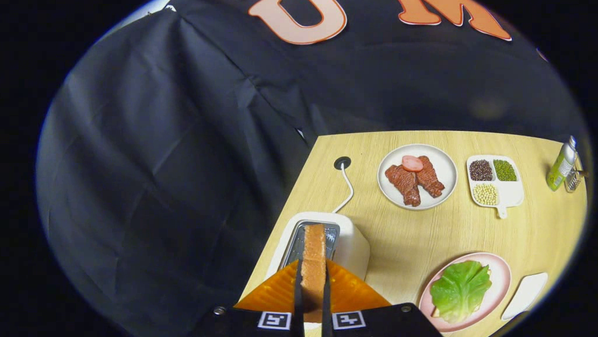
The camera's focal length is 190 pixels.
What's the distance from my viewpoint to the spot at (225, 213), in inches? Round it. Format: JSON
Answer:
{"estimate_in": 30}
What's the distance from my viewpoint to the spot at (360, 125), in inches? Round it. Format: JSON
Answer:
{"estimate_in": 31}
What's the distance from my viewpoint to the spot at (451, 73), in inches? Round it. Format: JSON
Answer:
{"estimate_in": 14}
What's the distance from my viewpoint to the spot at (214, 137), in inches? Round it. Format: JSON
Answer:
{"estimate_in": 30}
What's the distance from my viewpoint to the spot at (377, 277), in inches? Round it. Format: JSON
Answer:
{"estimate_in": 12}
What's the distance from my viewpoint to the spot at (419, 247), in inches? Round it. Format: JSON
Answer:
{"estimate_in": 12}
